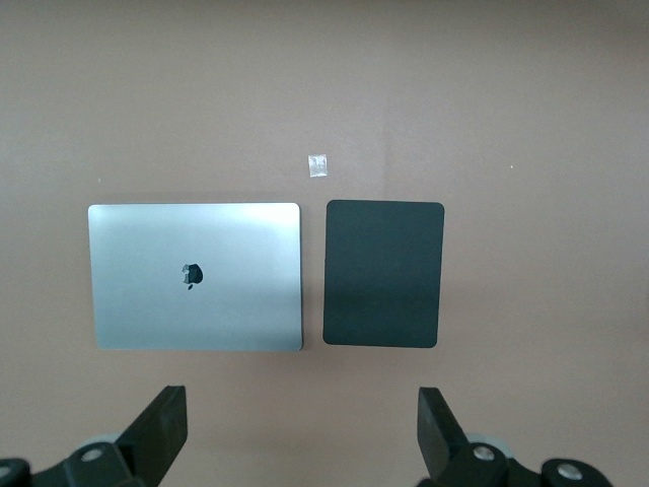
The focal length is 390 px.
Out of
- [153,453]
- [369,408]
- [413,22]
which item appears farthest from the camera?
[369,408]

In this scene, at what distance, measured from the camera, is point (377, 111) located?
1.751 ft

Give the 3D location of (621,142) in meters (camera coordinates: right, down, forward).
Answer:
(0.394, -0.142, 0.523)

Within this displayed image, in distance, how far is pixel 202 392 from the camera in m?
0.589

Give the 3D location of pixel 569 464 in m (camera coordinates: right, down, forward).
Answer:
(0.060, 0.053, 0.096)

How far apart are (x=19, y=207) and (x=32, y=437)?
14.10 inches

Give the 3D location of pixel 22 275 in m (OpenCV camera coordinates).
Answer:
(-0.456, 0.041, 0.582)

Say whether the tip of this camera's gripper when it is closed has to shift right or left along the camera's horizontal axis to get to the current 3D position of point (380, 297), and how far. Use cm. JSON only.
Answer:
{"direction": "right", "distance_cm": 8.6}

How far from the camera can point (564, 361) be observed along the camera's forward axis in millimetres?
559

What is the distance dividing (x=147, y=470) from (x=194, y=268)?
0.464 metres

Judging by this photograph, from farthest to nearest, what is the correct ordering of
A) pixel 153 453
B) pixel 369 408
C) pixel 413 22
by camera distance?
1. pixel 369 408
2. pixel 413 22
3. pixel 153 453

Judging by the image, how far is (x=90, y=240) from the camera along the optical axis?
56.5 cm

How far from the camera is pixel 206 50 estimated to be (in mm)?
535

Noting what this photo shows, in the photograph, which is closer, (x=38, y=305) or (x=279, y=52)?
(x=279, y=52)

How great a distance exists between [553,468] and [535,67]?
56.0 centimetres

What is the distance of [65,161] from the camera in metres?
0.561

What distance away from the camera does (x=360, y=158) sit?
542 millimetres

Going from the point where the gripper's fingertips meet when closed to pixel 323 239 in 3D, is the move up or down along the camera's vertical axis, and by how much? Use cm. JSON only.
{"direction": "up", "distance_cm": 7.3}

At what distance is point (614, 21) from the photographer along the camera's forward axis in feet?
1.667

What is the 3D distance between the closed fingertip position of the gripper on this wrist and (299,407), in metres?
0.456

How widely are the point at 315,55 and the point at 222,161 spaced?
193 millimetres

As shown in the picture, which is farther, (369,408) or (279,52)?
(369,408)

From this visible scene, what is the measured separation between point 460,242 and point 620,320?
0.825ft

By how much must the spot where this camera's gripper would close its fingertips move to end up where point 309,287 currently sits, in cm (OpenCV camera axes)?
(-1.5, -0.5, 40.0)

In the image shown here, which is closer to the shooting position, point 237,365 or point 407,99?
point 407,99

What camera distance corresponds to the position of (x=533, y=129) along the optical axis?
52.7 cm

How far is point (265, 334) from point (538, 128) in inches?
18.64
